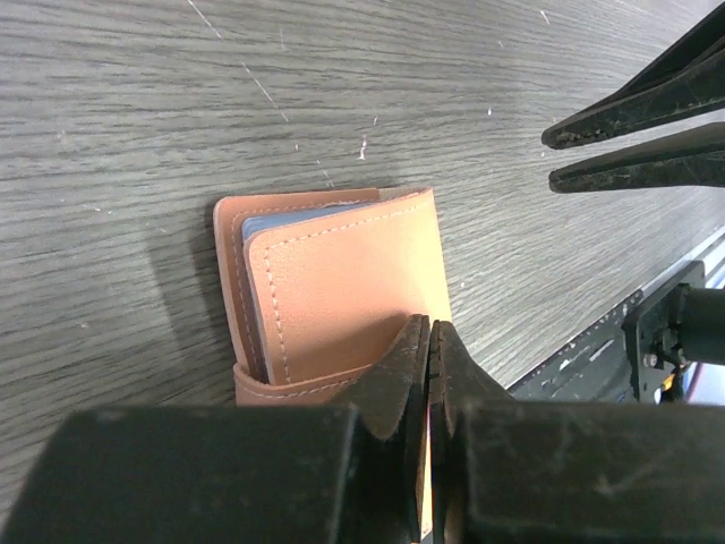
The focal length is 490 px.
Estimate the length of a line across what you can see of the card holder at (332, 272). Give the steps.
Real size ≈ 6.3 cm
Edges: (226, 305), (444, 277)
Apparent size = √((444 - 226)² + (305 - 277)²) = 220 px
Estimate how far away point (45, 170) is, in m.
0.099
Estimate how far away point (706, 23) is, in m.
0.146
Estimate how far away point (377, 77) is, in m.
0.166
